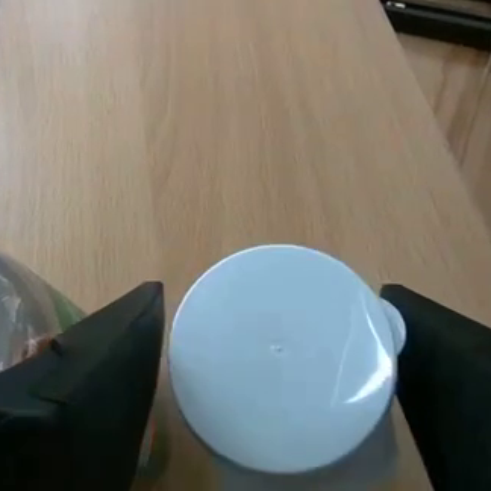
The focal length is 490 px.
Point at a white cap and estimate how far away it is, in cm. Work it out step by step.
Pixel: (285, 337)
Opposite edges: (197, 281), (366, 437)
Span in pixels = √((366 − 197)² + (437 − 281)²) = 230 px
Physical span ≈ 3.6 cm
Depth = focal length × physical span / span in pixels = 490 × 3.6 / 230 = 7.7 cm
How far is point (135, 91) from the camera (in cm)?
22.5
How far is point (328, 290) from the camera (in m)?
0.08
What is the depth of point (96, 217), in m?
0.20
